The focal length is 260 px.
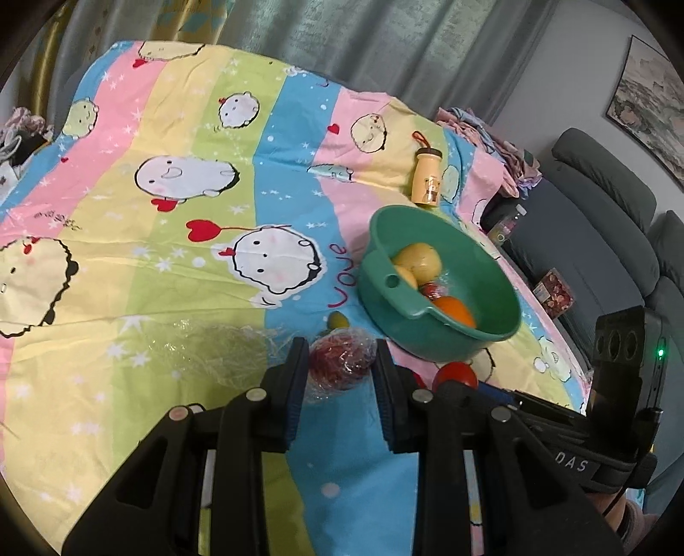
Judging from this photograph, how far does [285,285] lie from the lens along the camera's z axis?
0.825ft

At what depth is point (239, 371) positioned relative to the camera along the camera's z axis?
174mm

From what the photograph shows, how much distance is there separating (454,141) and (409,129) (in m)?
0.193

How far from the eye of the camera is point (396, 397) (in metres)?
0.078

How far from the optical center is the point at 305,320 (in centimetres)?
23.1

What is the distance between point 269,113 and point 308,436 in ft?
1.658

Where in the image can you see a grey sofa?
(607, 223)

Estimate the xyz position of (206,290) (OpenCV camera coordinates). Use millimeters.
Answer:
(-120, 10, 207)

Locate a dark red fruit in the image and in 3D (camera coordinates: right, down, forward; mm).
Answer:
[340,360], at (-1, 37, 114)

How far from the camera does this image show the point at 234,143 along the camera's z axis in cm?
41.3

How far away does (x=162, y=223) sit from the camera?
0.235 metres

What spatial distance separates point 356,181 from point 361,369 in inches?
20.92

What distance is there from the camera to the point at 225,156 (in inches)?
16.11

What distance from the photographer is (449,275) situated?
351 mm

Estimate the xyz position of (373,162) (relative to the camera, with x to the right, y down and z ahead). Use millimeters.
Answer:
(67, -258, 537)

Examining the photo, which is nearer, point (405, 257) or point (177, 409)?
point (177, 409)

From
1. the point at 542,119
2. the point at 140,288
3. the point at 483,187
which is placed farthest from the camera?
the point at 542,119

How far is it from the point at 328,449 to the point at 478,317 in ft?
0.869

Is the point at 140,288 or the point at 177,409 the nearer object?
the point at 177,409
